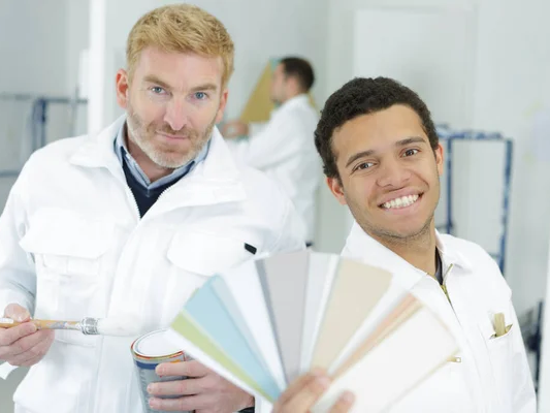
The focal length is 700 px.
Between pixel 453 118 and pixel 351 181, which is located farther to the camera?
pixel 453 118

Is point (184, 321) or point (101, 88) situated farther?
point (101, 88)

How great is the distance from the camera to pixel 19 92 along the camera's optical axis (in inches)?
188

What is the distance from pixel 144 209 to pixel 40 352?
1.11 feet

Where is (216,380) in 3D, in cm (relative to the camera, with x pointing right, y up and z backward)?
(-9, -27, -109)

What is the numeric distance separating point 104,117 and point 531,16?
2754 millimetres

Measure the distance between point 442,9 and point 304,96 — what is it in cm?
99

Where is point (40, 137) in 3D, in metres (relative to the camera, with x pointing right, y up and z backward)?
(-1.58, 0.46, -4.73)

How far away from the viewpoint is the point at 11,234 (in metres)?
1.48

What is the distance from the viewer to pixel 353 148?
1211mm

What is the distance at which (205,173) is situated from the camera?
140 cm

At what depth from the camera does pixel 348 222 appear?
15.3 feet

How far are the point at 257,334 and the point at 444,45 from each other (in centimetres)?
377

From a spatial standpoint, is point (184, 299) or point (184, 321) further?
point (184, 299)

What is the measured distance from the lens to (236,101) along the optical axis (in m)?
4.47

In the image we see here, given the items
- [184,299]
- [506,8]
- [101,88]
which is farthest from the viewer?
[506,8]

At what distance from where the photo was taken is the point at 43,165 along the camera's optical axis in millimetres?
1456

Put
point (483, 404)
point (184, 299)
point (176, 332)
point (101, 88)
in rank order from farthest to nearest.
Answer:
point (101, 88) > point (184, 299) > point (483, 404) > point (176, 332)

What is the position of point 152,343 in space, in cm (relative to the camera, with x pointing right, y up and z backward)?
(-20, -22, -112)

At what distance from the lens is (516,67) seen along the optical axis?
4090 millimetres

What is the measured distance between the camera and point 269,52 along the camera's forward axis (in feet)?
15.4

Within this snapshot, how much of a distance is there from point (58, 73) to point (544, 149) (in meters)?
3.26

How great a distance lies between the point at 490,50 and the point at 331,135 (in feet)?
10.6
